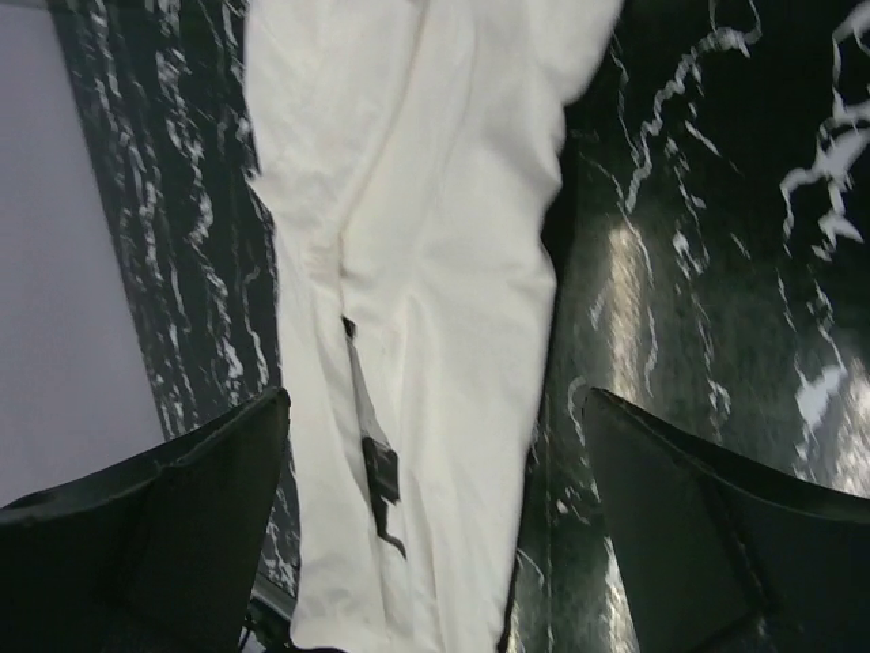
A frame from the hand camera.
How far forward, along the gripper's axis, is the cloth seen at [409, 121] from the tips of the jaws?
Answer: 8.1 in
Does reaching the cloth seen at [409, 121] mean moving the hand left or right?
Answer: Left
